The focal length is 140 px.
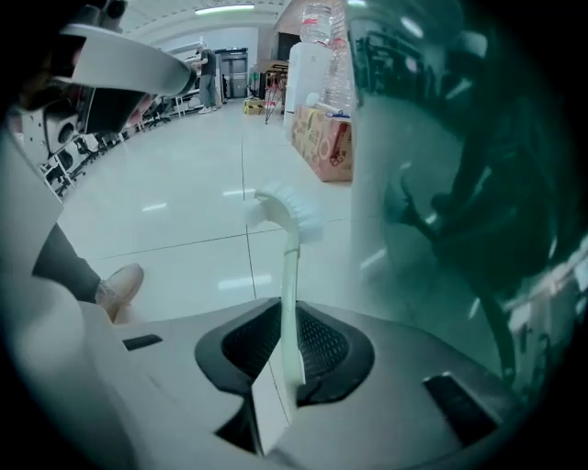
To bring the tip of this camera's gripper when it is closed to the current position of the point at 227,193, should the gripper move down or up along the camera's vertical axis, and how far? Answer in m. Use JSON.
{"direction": "up", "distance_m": 0.225}

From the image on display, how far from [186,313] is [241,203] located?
0.427 m

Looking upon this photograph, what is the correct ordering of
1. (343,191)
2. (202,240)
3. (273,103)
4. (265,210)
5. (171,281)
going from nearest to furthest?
(265,210) < (171,281) < (202,240) < (343,191) < (273,103)

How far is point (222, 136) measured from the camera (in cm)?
108.1

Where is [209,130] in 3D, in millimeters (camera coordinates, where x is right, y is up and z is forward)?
(-903, 1139, 1223)

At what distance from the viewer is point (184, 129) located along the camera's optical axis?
134.4 cm

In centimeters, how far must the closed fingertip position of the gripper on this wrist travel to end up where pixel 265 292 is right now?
27.0

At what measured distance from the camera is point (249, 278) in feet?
1.204

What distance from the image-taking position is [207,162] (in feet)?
2.434

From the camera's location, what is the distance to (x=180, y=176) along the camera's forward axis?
0.640 m

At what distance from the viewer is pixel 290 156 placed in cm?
85.4

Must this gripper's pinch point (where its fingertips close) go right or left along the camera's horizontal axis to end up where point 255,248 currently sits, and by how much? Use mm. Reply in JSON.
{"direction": "left", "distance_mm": 101}

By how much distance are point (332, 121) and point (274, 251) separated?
1.943 feet

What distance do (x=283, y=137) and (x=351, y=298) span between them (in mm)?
1327

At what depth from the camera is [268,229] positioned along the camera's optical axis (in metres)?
0.476

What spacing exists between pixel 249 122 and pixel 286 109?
61.1 centimetres

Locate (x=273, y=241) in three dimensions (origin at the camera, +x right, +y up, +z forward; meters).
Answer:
(-0.055, -0.033, 0.446)

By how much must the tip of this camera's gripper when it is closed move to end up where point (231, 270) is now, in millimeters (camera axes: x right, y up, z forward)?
(-161, -59, 268)

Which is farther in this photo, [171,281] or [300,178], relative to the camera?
[300,178]

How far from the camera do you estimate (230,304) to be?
1.049 feet

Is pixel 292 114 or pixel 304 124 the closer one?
pixel 304 124

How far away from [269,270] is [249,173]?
0.542 m

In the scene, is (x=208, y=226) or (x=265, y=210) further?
(x=208, y=226)

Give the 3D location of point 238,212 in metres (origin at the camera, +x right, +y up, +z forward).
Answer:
(-0.199, 0.074, 0.510)

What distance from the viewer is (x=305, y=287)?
14.47 inches

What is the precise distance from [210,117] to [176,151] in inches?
68.08

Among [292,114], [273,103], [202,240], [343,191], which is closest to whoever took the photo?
[202,240]
